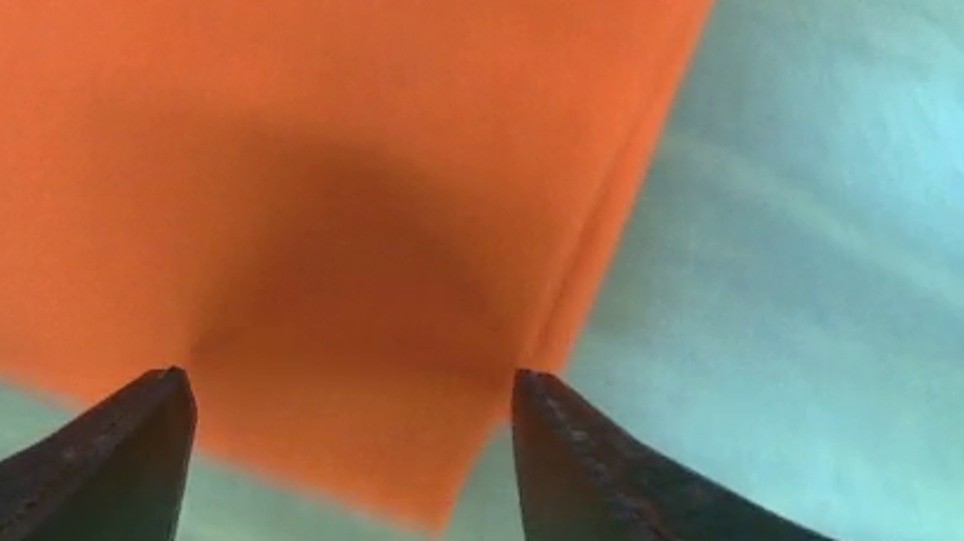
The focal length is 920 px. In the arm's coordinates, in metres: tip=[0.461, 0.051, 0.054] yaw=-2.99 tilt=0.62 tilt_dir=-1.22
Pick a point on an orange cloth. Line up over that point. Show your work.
Orange cloth: at (88, 45)
Going straight down, the gripper lands at: (373, 335)
Error right in the image ≈ -0.054 m
Error up in the image ≈ 0.054 m
Image right, in the arm's axes = (cos(yaw), sin(yaw)) = (cos(-2.99), sin(-2.99)) = (-0.989, -0.151)
Image up, in the arm's axes = (-sin(yaw), cos(yaw)) = (0.151, -0.989)
Move = error right × image right + error up × image up = -0.054 × (-0.989, -0.151) + 0.054 × (0.151, -0.989) = (0.062, -0.045) m
Goal = tip + move = (0.461, 0.051) + (0.062, -0.045) = (0.523, 0.006) m
Length of the move = √(0.062² + (-0.045)²) = 0.077 m
Lined up to begin with (within 0.02 m)? 0.077 ≥ 0.02, so no
